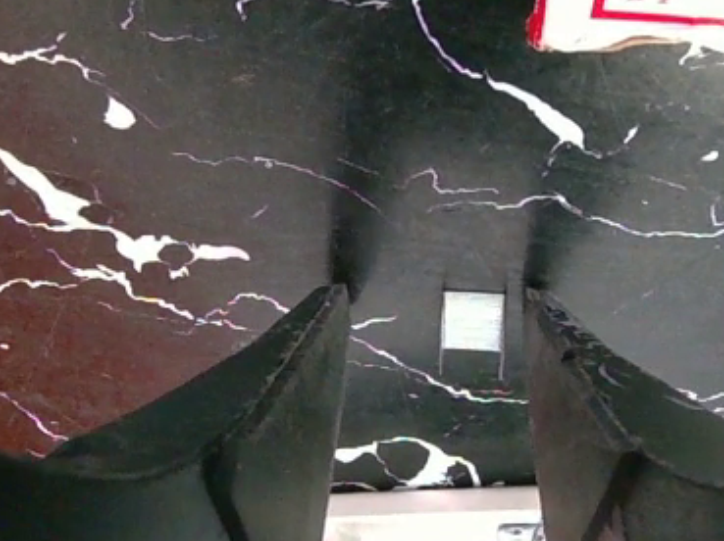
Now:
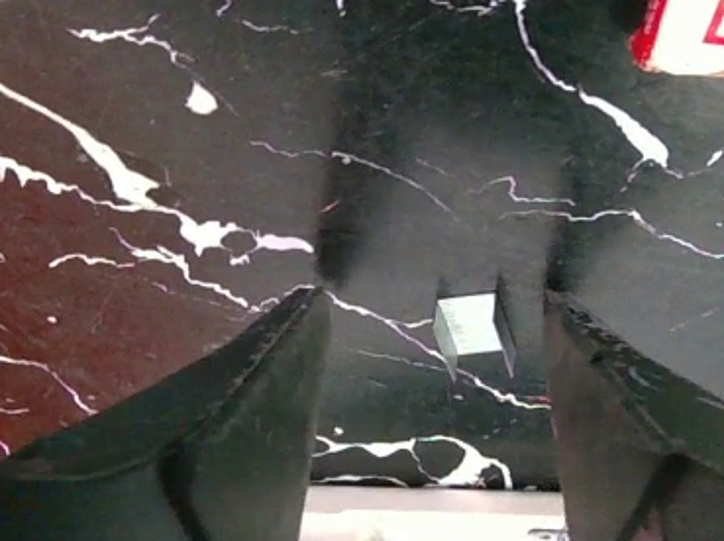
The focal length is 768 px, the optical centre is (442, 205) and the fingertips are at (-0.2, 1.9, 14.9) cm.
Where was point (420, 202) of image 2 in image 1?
[349, 202]
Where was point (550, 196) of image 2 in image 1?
[474, 186]
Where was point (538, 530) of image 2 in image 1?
[508, 525]
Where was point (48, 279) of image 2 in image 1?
out of view
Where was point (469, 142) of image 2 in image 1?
[387, 137]
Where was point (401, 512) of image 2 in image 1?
[371, 516]
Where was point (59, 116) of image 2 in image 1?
out of view
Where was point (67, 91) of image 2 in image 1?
out of view
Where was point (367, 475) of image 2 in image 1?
[336, 481]
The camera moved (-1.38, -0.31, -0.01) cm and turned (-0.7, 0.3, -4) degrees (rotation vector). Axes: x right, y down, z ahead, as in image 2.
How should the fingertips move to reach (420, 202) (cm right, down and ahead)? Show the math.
In image 1: (349, 202)
Lens distortion: small
Without the rotation = (349, 202) rotated by (0.7, -0.3, 4) degrees = (346, 186)
Parallax in x = 346 − 420 = -74 px
Pixels from centre = 346 − 442 = -96 px
Depth = (focal length × move right − pixels from centre × move ahead) / parallax = (768 × (-1.38) − (-96) × (-0.01)) / (-74) = (-1059.84 − 0.96) / (-74) = -1060.8 / (-74) = 14.3 cm
Right of the camera = (x − centre x) × depth / focal length = (420 − 442) × 14.3 / 768 = -0.4 cm
Down from the camera = (y − centre y) × depth / focal length = (202 − 205) × 14.3 / 768 = -0.1 cm
From the fingertips = (right, down, depth) − fingertips = (-0.4, -0.1, 14.3) − (-0.2, 1.9, 14.9) = (-0.2, -2.0, -0.6) cm
If I closed now, would that point be between the fingertips? maybe
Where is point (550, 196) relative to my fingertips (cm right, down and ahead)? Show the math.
In image 1: (474, 186)
Lens distortion: small
Without the rotation = (474, 186) rotated by (0.7, -0.3, 4) degrees = (472, 179)
Parallax in x = 472 − 550 = -78 px
Pixels from centre = 472 − 442 = 30 px
Depth = (focal length × move right − pixels from centre × move ahead) / parallax = (768 × (-1.38) − 30 × (-0.01)) / (-78) = (-1059.84 − (-0.3)) / (-78) = -1059.54 / (-78) = 13.6 cm
Right of the camera = (x − centre x) × depth / focal length = (550 − 442) × 13.6 / 768 = 1.9 cm
Down from the camera = (y − centre y) × depth / focal length = (196 − 205) × 13.6 / 768 = -0.2 cm
From the fingertips = (right, down, depth) − fingertips = (1.9, -0.2, 13.6) − (-0.2, 1.9, 14.9) = (2.1, -2.1, -1.3) cm
If I closed now, would that point be between the fingertips? no
